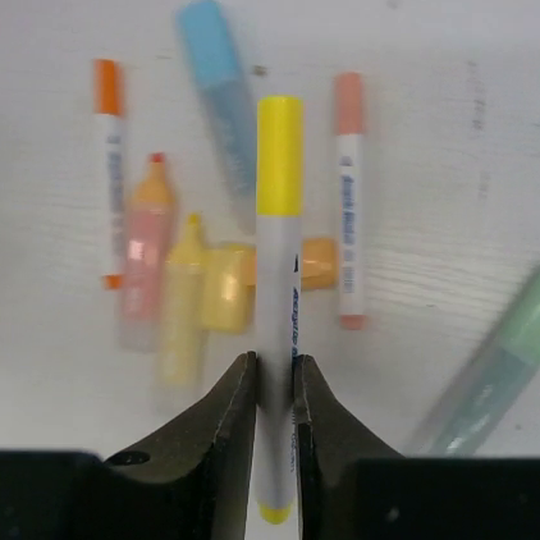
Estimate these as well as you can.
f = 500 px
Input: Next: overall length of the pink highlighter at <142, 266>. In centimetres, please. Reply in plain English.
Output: Best guess, 10.2 centimeters.
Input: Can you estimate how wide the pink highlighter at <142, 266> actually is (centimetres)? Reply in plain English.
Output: It measures about 2.2 centimeters.
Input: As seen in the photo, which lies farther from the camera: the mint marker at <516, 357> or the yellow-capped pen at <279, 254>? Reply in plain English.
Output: the mint marker
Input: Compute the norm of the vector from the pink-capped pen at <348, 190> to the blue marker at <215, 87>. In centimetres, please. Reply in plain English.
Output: Best guess: 8.3 centimeters.
